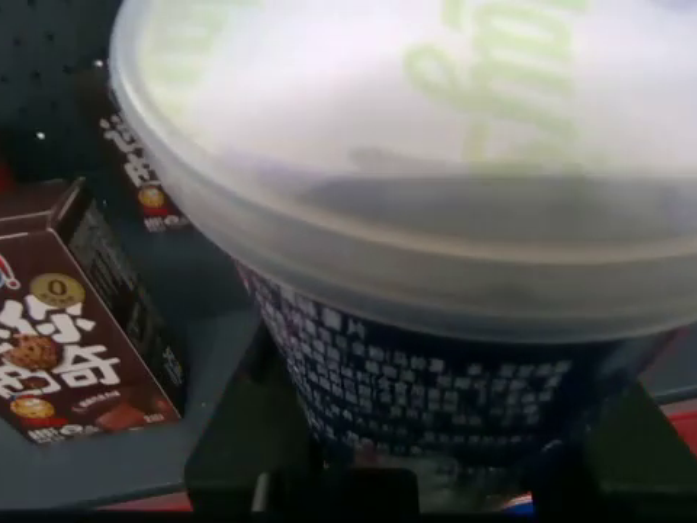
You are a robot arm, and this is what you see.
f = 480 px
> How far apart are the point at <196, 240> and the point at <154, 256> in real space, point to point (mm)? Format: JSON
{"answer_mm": 37}
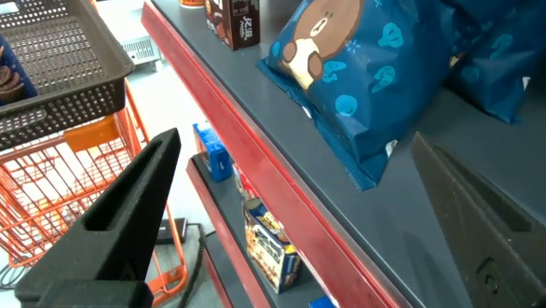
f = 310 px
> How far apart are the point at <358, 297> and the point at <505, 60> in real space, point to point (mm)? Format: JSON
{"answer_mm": 255}
